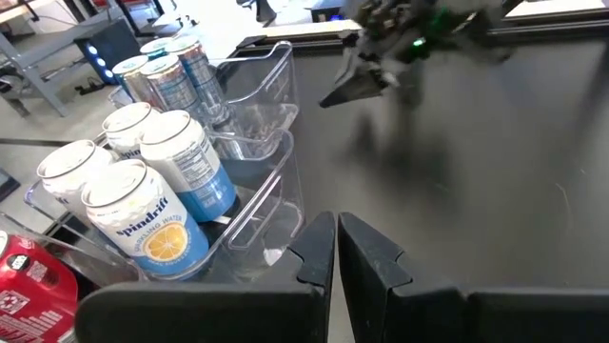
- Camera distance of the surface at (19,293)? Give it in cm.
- 22.8 centimetres
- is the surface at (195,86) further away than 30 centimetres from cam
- yes
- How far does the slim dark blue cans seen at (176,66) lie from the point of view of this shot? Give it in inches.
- 16.7 inches
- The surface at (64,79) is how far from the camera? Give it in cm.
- 319.0 centimetres
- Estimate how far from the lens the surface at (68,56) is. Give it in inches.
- 123.0 inches
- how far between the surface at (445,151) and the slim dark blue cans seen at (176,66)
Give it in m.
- 0.375 metres
